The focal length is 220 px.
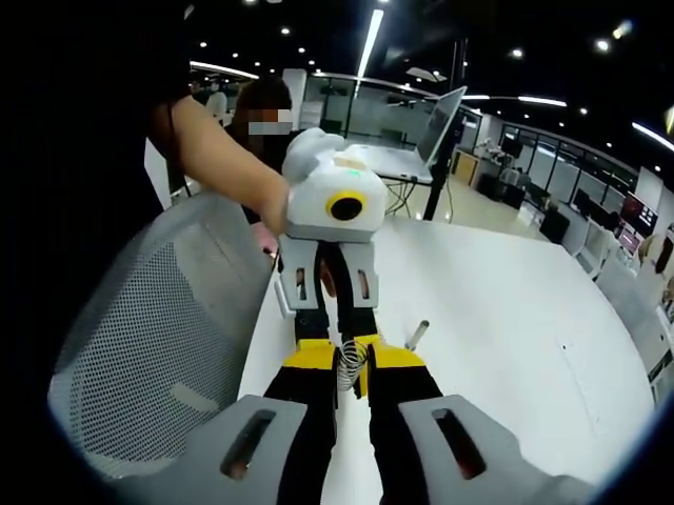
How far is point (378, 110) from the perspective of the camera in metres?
4.71

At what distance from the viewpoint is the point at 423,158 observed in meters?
0.52

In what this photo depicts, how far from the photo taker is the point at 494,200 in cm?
419.5

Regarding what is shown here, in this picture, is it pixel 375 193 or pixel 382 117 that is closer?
pixel 375 193

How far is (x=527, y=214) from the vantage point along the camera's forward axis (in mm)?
3824

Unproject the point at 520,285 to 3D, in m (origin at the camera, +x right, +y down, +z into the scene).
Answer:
(0.444, 0.094, 0.436)

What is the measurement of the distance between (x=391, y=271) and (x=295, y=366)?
359 millimetres

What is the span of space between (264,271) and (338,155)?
271 millimetres

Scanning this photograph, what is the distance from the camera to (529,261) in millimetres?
549

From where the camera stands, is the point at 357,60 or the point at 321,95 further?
the point at 321,95

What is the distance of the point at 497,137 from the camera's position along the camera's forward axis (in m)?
4.50

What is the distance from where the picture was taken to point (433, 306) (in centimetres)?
35.8

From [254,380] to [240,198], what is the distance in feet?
0.70

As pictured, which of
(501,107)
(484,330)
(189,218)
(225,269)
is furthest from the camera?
(501,107)

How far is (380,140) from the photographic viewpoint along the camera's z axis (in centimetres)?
496.9

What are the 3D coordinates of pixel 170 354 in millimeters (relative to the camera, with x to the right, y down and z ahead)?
(-182, 109, 157)

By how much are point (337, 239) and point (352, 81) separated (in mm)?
5896
